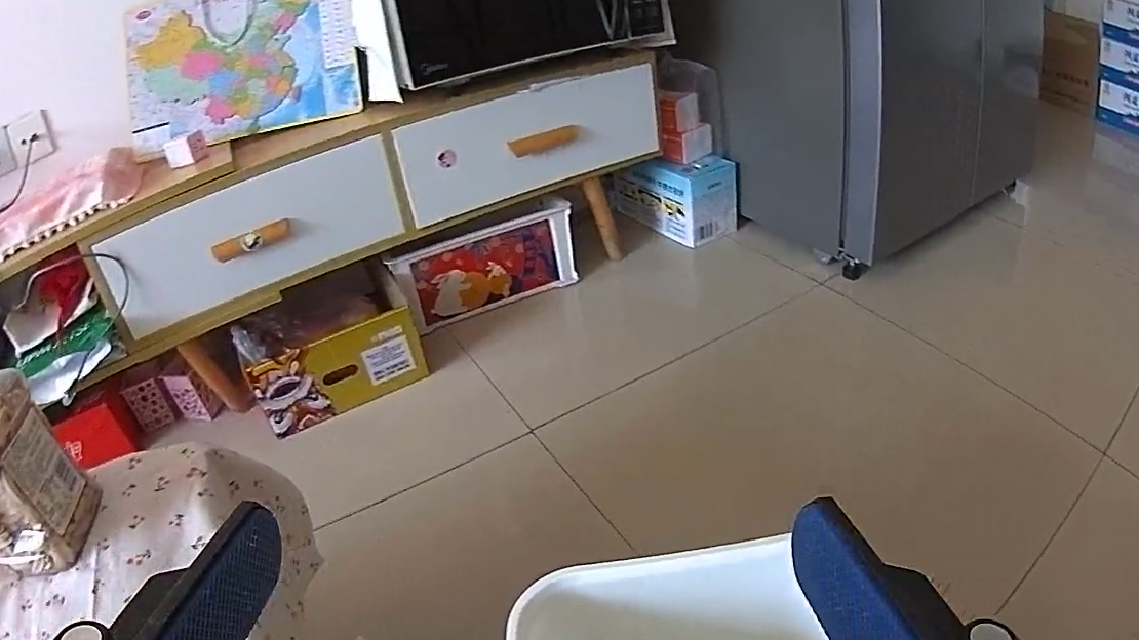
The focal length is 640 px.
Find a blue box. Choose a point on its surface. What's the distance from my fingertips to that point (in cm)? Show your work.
Where the fingertips would meet: at (546, 507), depth ≈ 12.9 cm
Blue box: at (691, 202), depth ≈ 117.1 cm
Forward = object depth - fingertip depth = 117.1 - 12.9 = 104.2 cm
Right of the fingertips ≈ 28.6 cm
Down from the fingertips ≈ -28.6 cm
Total distance = √(forward² + right² + down²) = √(104.2² + 28.6² + (-28.6)²) = 111.8 cm
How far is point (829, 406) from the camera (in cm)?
79.8
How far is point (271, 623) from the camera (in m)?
0.324
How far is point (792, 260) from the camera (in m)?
1.118
